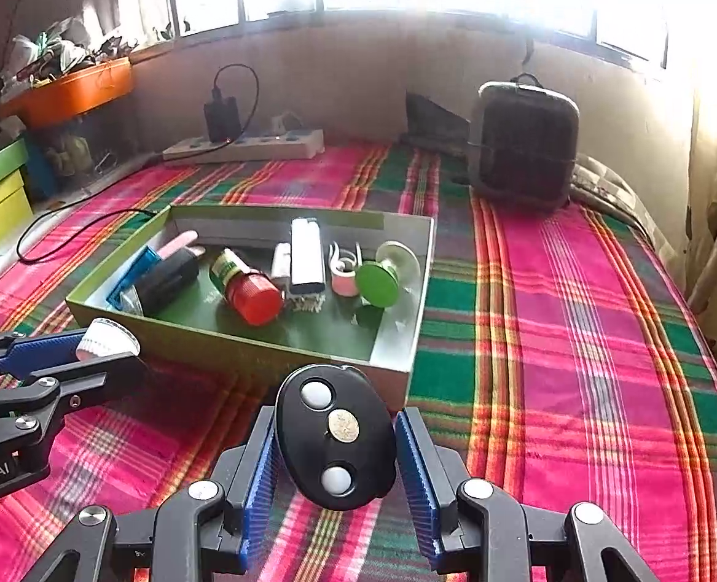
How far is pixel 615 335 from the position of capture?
0.759 feet

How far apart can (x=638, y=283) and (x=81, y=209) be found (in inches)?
27.45

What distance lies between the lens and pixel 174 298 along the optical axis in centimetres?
26.0

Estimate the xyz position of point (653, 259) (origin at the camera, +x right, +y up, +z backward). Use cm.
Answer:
(32.1, 4.2, -31.8)

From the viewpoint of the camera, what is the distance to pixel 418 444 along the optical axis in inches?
3.69

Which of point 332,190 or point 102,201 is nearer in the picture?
point 332,190

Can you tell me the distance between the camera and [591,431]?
0.17 metres

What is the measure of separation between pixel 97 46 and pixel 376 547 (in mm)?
796

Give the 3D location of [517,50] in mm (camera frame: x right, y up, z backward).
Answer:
(236, 356, -436)

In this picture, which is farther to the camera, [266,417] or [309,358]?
[309,358]

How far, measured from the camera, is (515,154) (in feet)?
1.16

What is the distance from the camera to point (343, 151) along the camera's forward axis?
527mm

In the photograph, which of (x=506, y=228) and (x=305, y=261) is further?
(x=506, y=228)

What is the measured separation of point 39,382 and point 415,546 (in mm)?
163

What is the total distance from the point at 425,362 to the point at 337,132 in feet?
1.57

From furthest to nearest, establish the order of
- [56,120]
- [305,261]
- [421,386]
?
[56,120], [305,261], [421,386]

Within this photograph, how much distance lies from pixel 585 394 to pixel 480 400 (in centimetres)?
7.0

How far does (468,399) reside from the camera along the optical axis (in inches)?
7.68

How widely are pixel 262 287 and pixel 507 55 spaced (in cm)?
49.7

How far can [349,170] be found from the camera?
1.524ft

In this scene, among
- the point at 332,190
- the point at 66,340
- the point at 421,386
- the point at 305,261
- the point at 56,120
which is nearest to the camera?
the point at 66,340

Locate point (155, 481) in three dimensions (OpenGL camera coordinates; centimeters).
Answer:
(-10.2, -9.5, -15.3)

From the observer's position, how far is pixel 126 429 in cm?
17.6
